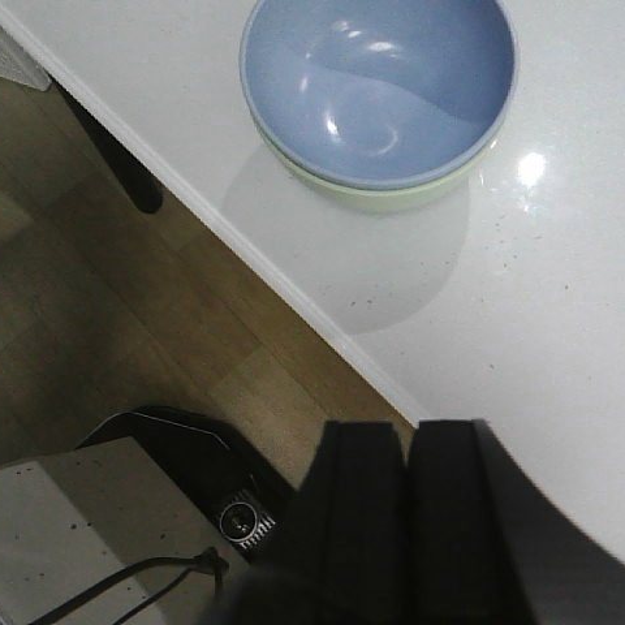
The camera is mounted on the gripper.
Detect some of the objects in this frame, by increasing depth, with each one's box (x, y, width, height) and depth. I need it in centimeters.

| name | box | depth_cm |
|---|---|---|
| light green bowl | [258, 126, 235, 86] | 31.0 |
| blue bowl | [241, 0, 275, 190] | 36.8 |

